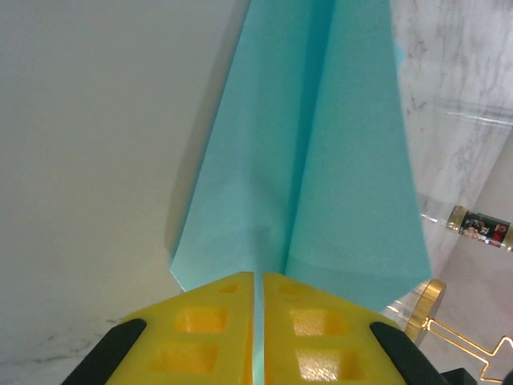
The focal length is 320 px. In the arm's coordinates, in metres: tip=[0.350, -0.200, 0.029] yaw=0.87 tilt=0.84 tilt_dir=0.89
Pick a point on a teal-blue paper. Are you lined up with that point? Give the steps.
Teal-blue paper: pixel (310, 98)
Going straight down, the gripper lands at: (219, 261)
Error right in the picture ≈ 0.044 m
Error up in the picture ≈ 0.047 m
Picture right, in the arm's axes = (cos(yaw), sin(yaw)) = (cos(0.87), sin(0.87)) = (0.645, 0.764)
Picture up, in the arm's axes = (-sin(yaw), cos(yaw)) = (-0.764, 0.645)
Move = error right · picture right + error up · picture up = 0.044 · (0.645, 0.764) + 0.047 · (-0.764, 0.645) = (-0.008, 0.064) m
Goal = tip + move = (0.350, -0.200) + (-0.008, 0.064) = (0.342, -0.136) m
Distance to move = √((-0.008)² + 0.064²) = 0.064 m
Lined up (within 0.02 m)? 0.064 ≥ 0.02, so no
